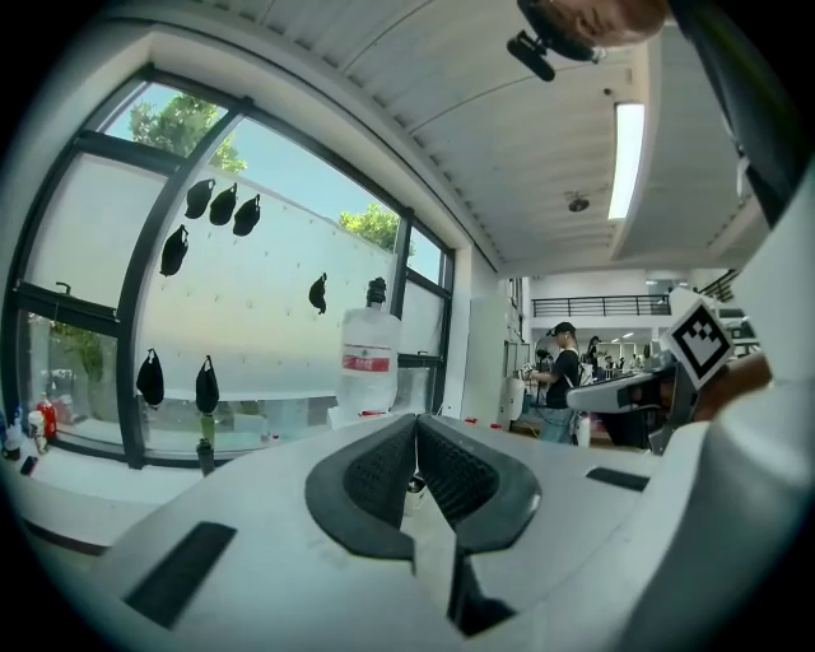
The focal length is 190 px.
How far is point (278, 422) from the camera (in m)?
0.969
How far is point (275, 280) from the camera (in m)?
0.989
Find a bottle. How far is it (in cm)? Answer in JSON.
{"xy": [366, 392], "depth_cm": 73.1}
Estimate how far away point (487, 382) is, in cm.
196.4
